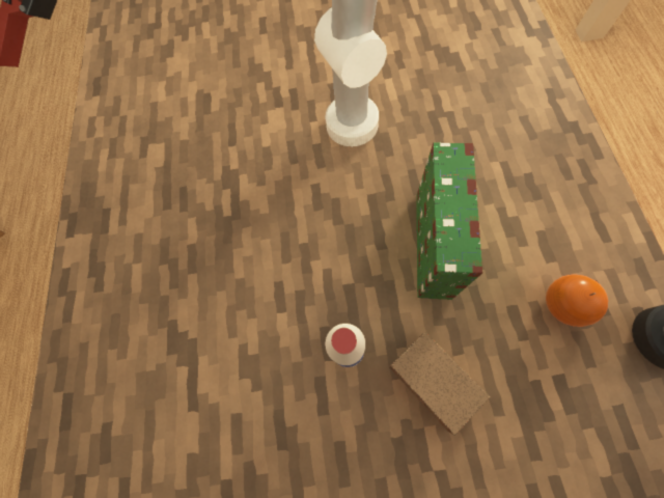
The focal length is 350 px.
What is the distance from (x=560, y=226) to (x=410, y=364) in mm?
355

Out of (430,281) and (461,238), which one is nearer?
(461,238)

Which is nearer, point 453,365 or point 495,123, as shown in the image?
point 453,365

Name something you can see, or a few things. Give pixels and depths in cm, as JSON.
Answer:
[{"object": "box", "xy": [447, 223], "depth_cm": 45.1}, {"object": "bottle", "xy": [346, 344], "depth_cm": 41.3}]

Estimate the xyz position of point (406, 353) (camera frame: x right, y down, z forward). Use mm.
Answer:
(106, 149, 506)

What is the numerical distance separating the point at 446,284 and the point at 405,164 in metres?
0.272

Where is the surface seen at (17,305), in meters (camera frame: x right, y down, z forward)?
(-1.308, 0.235, 1.470)

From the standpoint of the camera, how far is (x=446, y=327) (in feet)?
1.819

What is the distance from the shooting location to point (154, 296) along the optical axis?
0.607m

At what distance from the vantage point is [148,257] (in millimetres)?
633

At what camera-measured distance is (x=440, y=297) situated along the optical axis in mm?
557

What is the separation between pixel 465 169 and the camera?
47.5 cm

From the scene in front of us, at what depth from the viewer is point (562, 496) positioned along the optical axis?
46.9cm

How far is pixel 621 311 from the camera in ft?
1.784

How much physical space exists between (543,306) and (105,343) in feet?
2.326

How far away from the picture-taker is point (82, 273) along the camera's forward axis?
2.072ft

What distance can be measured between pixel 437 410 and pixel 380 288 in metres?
0.195

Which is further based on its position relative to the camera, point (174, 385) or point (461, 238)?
point (174, 385)
